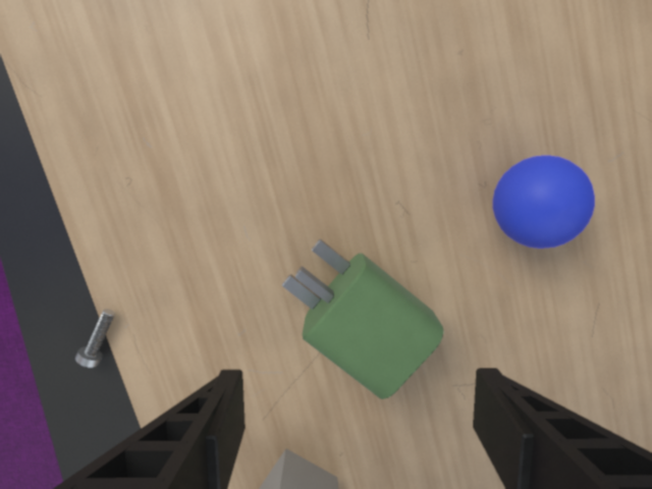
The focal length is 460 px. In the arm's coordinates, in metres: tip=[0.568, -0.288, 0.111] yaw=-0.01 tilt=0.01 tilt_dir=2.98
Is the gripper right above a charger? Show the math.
Charger: at (366, 321)
Spot straight below the gripper: (351, 329)
Error right in the picture ~ 0.006 m
Error up in the picture ~ 0.003 m
Picture right, in the arm's axes = (cos(yaw), sin(yaw)) = (cos(-0.01), sin(-0.01)) = (1.000, -0.010)
Picture up, in the arm's axes = (-sin(yaw), cos(yaw)) = (0.010, 1.000)
Move = error right * picture right + error up * picture up = 0.006 * (1.000, -0.010) + 0.003 * (0.010, 1.000) = (0.006, 0.003) m
Target = tip + move = (0.568, -0.288) + (0.006, 0.003) = (0.574, -0.285) m
Distance to move = sqrt(0.006**2 + 0.003**2) = 0.007 m
Lined up (within 0.02 m)? 0.007 < 0.02, so yes
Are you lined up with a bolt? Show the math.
Bolt: at (96, 341)
Spot straight below the gripper: (351, 329)
Error right in the picture ~ -0.124 m
Error up in the picture ~ -0.018 m
Picture right, in the arm's axes = (cos(yaw), sin(yaw)) = (cos(-0.01), sin(-0.01)) = (1.000, -0.010)
Picture up, in the arm's axes = (-sin(yaw), cos(yaw)) = (0.010, 1.000)
Move = error right * picture right + error up * picture up = -0.124 * (1.000, -0.010) + (-0.018) * (0.010, 1.000) = (-0.124, -0.017) m
Target = tip + move = (0.568, -0.288) + (-0.124, -0.017) = (0.444, -0.305) m
Distance to move = sqrt((-0.124)**2 + (-0.017)**2) = 0.125 m
Lined up (within 0.02 m)? 0.125 >= 0.02, so no
